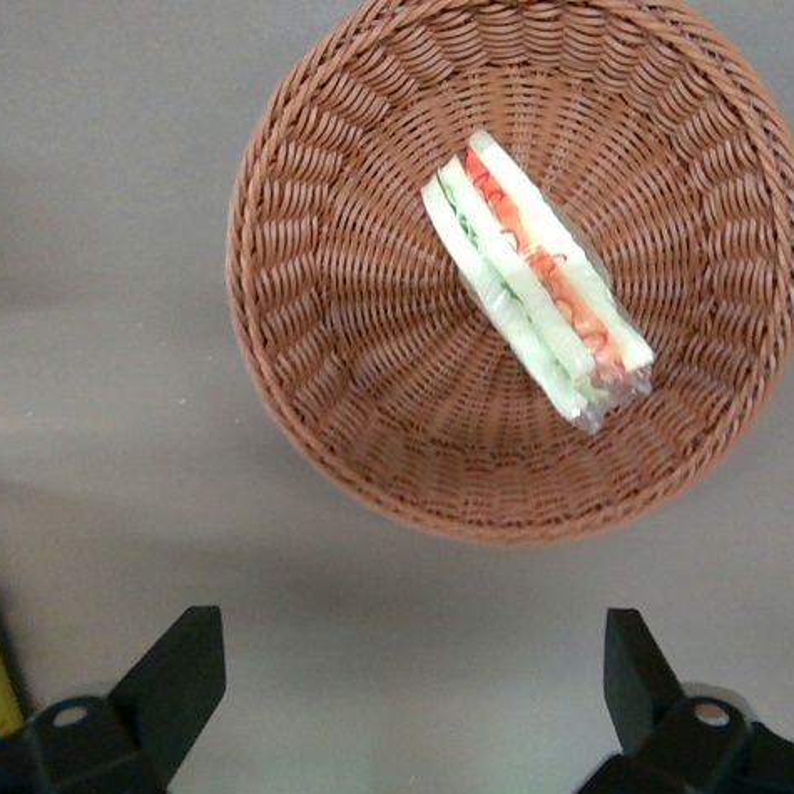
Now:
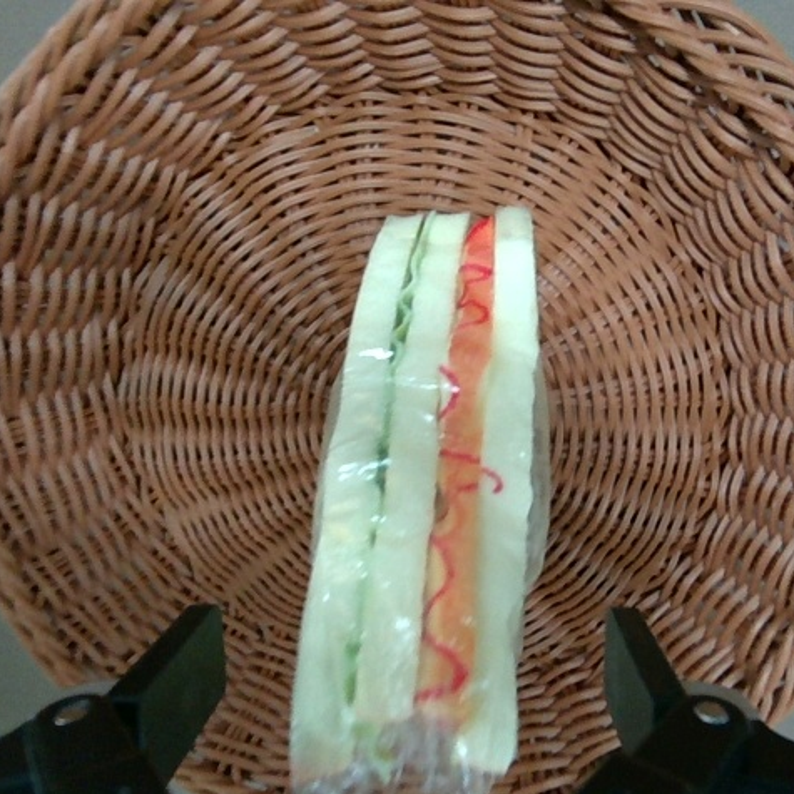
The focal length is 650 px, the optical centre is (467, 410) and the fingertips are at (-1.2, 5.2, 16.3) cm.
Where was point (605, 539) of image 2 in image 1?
[653, 307]
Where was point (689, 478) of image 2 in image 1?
[690, 248]
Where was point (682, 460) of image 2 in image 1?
[682, 238]
